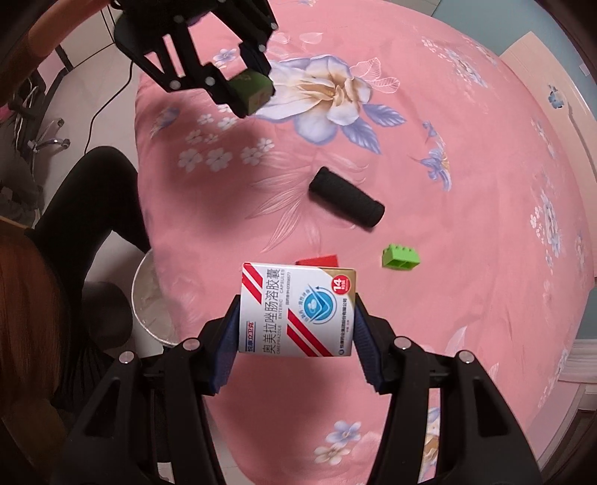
To grasp the small red-striped box at (295, 310), what opening width is needed in cm? Just the number. 5.3
